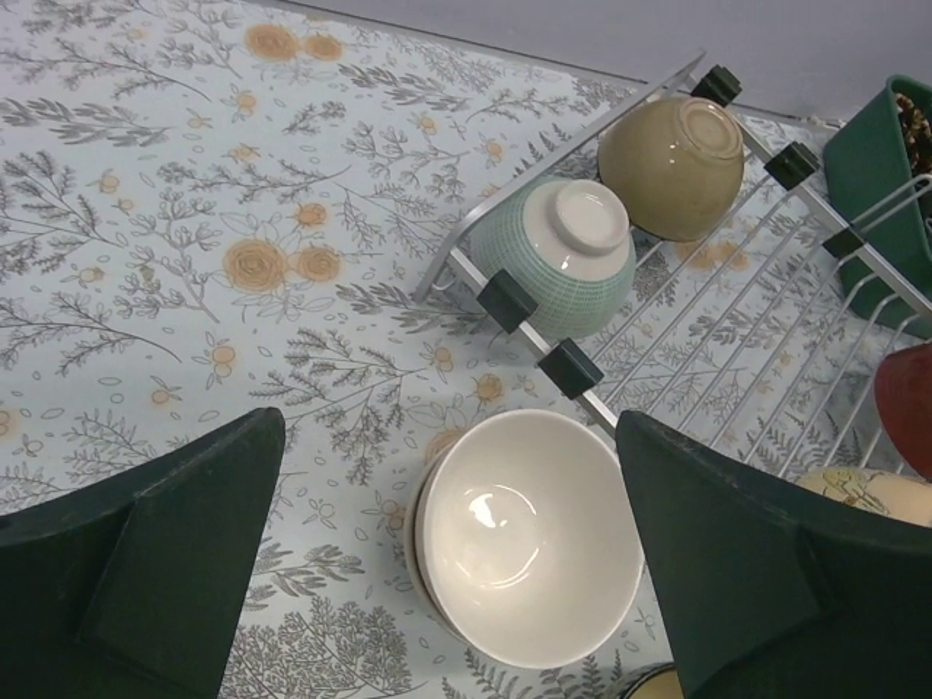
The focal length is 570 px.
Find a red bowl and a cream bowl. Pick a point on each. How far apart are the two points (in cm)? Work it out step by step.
Red bowl: at (905, 372), depth: about 41.4 cm
Cream bowl: at (529, 545), depth: about 32.5 cm
Gap in the image plane: about 30.3 cm
Depth gap = 41.4 - 32.5 = 8.9 cm
Straight-line distance = sqrt(gap in the image plane^2 + depth gap^2) = sqrt(30.3^2 + 8.9^2) = 31.6 cm
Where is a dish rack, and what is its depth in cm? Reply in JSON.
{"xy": [765, 374], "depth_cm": 46.2}
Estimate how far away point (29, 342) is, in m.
0.319
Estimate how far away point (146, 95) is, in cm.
39.9
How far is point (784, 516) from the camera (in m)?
0.080
